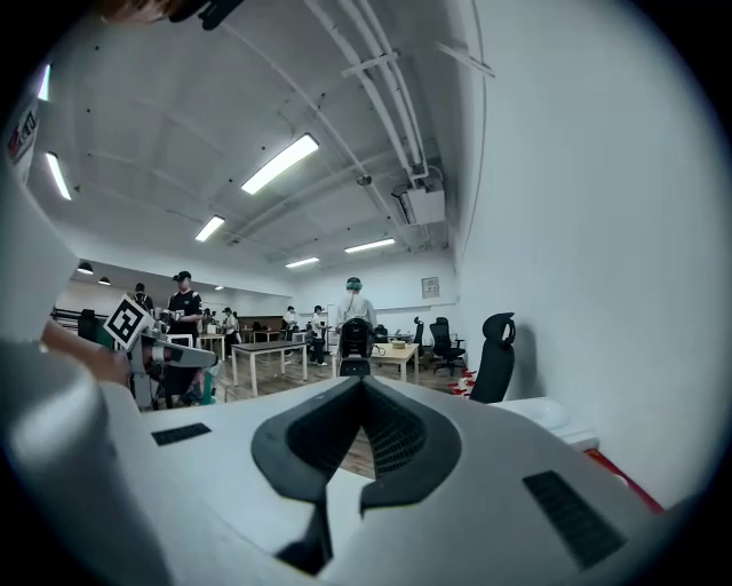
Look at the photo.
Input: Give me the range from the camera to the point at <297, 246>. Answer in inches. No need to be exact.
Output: 213 in
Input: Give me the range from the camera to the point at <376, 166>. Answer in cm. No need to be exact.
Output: 247 cm
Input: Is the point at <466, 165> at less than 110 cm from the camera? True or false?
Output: false
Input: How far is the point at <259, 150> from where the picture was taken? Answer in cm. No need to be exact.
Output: 212 cm
